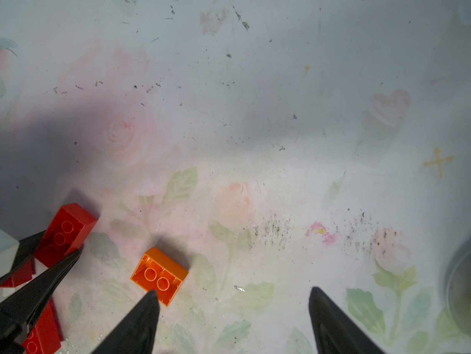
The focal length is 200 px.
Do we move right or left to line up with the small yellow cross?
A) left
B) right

B

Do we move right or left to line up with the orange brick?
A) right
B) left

B

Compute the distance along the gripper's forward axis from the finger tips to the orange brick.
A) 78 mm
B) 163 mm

A

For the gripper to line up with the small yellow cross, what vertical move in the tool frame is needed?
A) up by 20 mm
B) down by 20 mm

A

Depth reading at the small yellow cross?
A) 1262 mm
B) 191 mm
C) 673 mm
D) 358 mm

B

